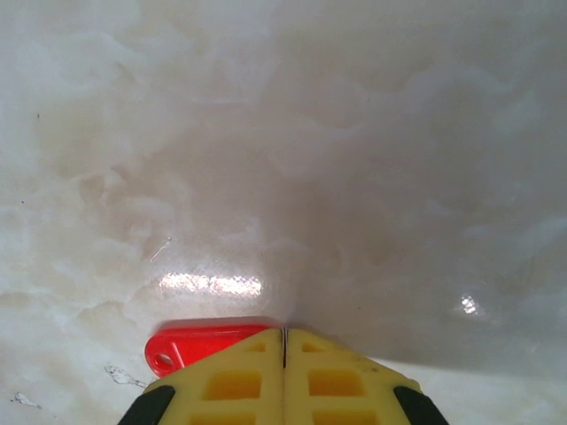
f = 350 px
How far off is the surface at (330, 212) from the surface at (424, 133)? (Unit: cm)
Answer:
Roughly 2.8 centimetres in a straight line.
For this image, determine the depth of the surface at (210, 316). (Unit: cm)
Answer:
10.4 centimetres.
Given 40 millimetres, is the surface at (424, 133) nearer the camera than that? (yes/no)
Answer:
no
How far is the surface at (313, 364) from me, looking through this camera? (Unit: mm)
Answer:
Approximately 71 millimetres.
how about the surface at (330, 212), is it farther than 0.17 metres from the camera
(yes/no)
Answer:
no
